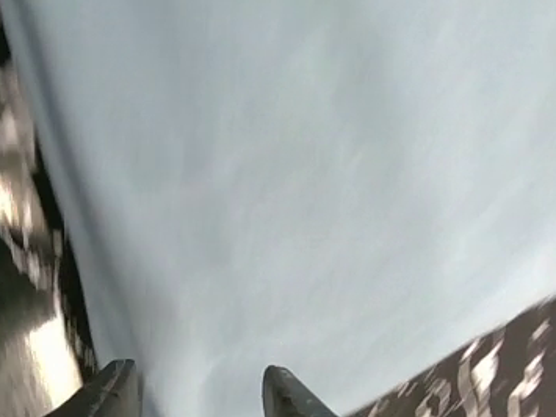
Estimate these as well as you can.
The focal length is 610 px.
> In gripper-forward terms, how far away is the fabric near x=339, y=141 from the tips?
The fabric near x=339, y=141: 8.3 cm.
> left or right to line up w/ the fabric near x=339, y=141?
The answer is right.
